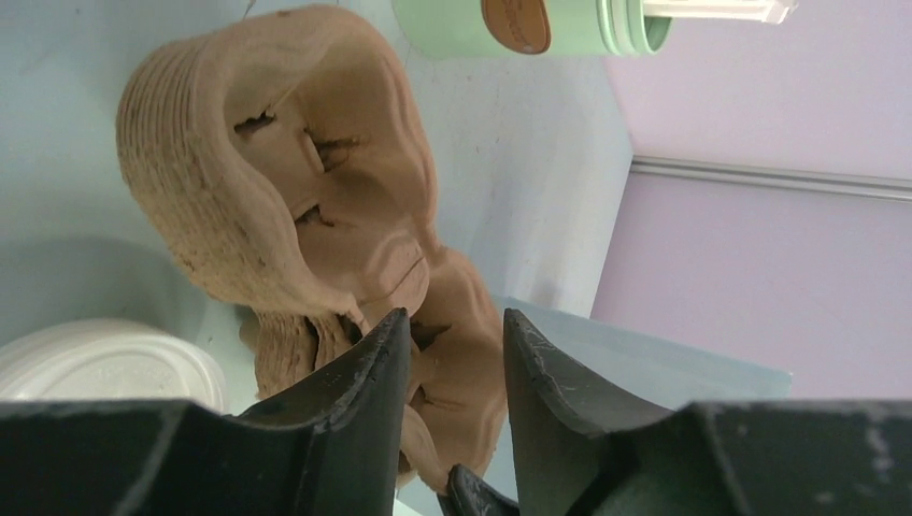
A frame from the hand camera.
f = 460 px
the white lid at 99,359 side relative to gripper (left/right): Left.
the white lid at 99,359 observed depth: 172 millimeters.
